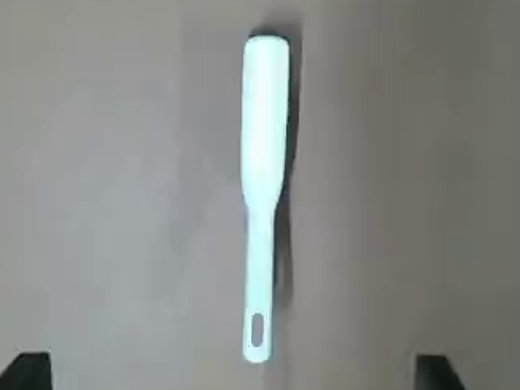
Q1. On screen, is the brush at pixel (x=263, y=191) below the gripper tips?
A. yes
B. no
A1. B.

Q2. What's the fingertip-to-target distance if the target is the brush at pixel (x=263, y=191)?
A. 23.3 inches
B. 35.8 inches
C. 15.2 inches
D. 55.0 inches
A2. C.

